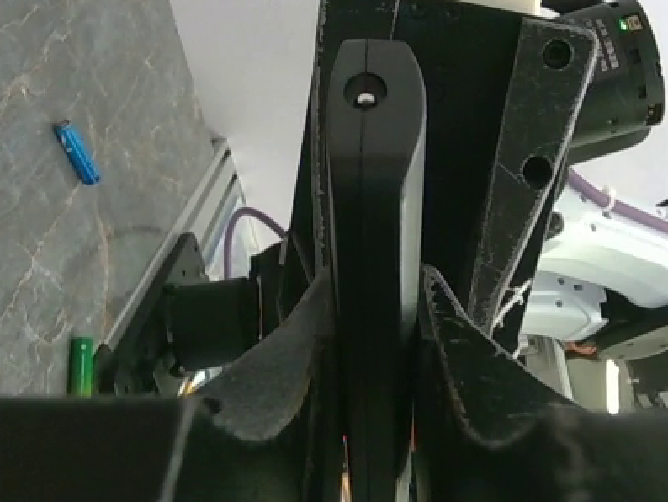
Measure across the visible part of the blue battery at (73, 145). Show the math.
True size ≈ 4.4 cm
Opposite edges: (60, 121), (95, 185)
Apparent size = √((95 - 60)² + (185 - 121)²) = 73 px
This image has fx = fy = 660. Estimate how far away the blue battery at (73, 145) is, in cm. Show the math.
Depth = focal length · true size / apparent size = 660 · 4.4 / 73 = 39.8 cm
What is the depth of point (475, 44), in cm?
18.7
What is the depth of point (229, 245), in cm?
68.6
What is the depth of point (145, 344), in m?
0.433
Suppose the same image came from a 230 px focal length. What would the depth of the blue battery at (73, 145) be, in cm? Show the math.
Depth = focal length · true size / apparent size = 230 · 4.4 / 73 = 13.9 cm
